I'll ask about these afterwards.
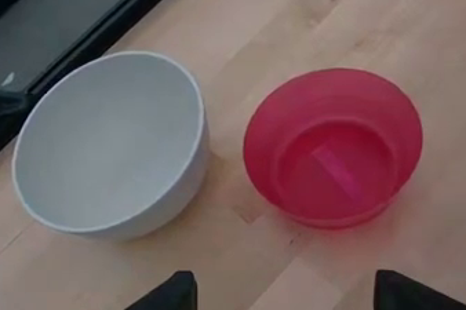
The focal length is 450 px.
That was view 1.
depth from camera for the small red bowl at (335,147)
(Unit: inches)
13.5
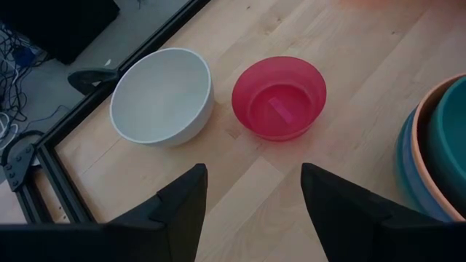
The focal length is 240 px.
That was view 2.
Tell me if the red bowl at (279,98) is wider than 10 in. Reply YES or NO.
NO
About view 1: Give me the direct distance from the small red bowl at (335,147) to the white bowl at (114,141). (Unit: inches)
7.4
